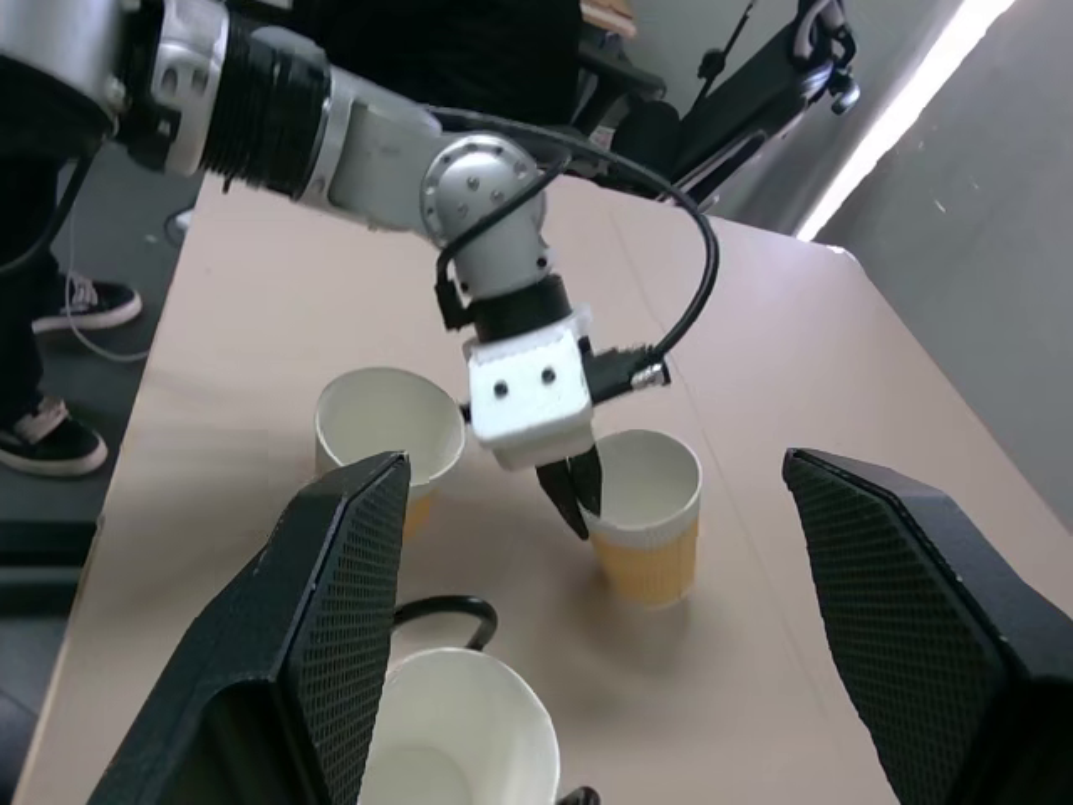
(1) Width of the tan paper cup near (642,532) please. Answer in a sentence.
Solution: Side to side, the width of the tan paper cup near (642,532) is about 6.1 centimetres.
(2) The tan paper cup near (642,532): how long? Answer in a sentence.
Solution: Taking its longest dimension, the tan paper cup near (642,532) measures about 10.1 centimetres.
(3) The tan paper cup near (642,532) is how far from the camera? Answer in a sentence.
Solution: The tan paper cup near (642,532) lies at roughly 34.3 centimetres from the camera.
